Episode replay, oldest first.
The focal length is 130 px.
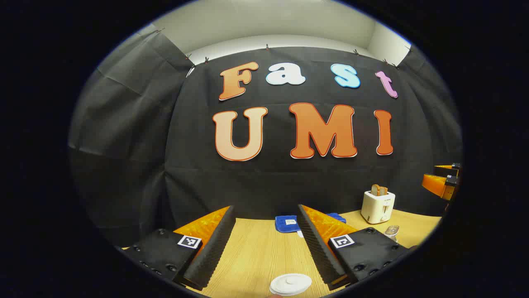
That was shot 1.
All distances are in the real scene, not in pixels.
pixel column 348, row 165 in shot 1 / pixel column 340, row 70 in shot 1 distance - 700 mm
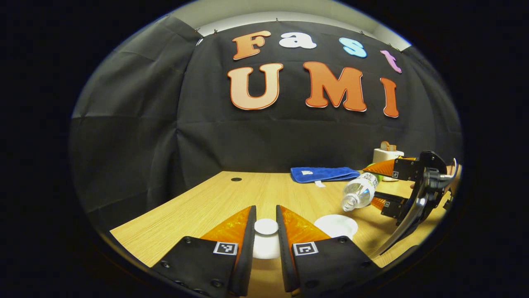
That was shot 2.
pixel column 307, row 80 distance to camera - 595 mm
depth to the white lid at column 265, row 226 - 103 mm
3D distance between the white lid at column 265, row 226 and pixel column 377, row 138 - 814 mm
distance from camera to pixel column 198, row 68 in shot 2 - 605 mm
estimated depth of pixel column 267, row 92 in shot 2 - 638 mm
